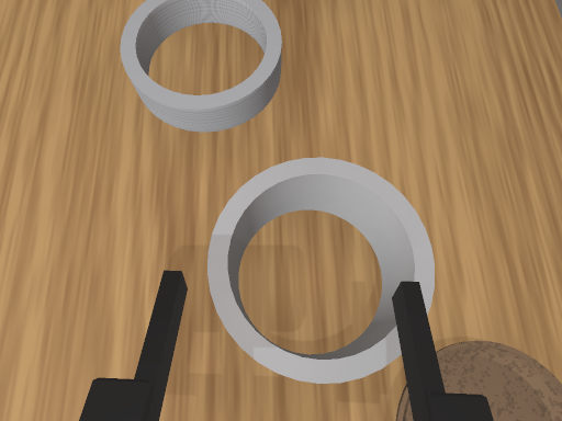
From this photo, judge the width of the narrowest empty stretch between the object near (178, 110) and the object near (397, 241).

~0.055 metres.

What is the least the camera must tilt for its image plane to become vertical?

~71°.

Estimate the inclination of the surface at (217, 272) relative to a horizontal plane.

~0°.

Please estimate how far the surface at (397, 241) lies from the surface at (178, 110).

~0.134 metres.

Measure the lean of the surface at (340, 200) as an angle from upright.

~0°.

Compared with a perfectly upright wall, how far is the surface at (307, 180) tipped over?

~1°.

